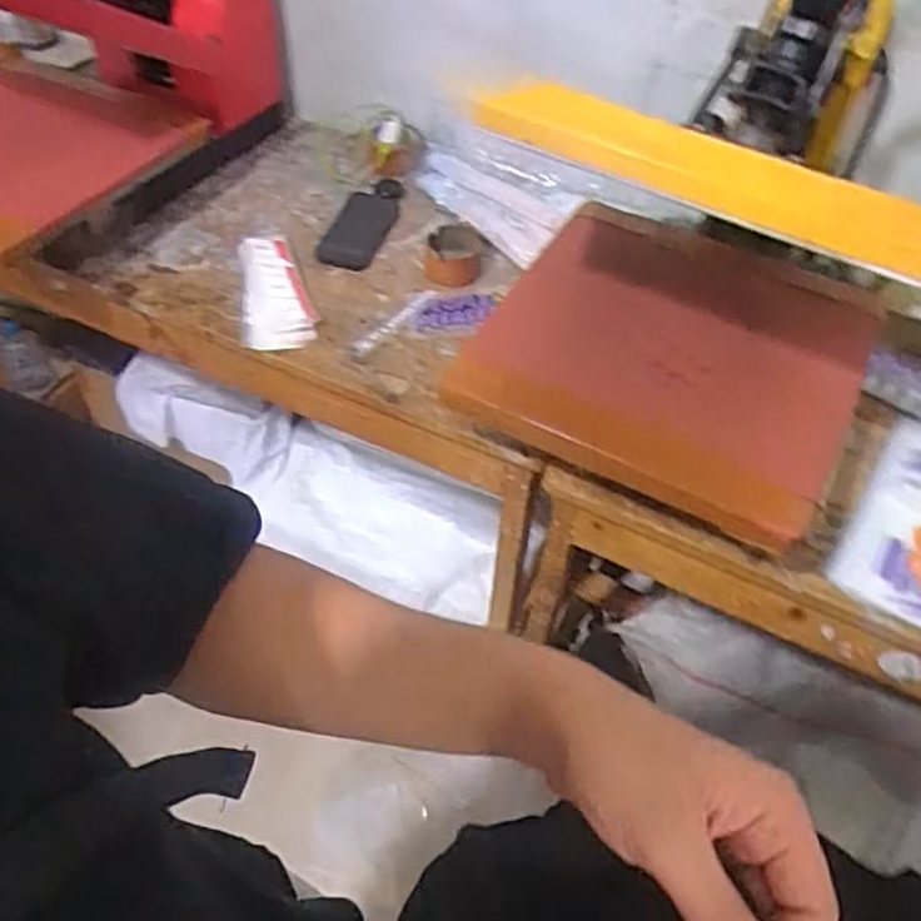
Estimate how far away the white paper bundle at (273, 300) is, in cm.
105.8
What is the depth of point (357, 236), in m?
1.17
